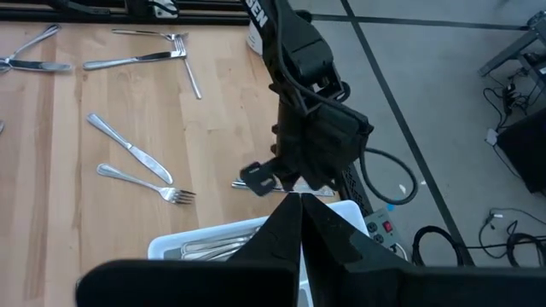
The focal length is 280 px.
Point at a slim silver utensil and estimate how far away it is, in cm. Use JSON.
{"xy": [179, 43], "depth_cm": 66.5}
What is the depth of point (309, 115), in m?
0.348
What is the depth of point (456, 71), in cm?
236.3
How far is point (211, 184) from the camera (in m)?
0.542
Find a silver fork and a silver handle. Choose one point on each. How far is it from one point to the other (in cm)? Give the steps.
Silver fork: at (177, 196), depth ~ 51.4 cm
Silver handle: at (95, 120), depth ~ 53.6 cm
Gap across the image ~ 22.2 cm
Depth gap = 53.6 - 51.4 = 2.2 cm
Straight-line distance = sqrt(gap across the image**2 + depth gap**2) = sqrt(22.2**2 + 2.2**2) = 22.3 cm
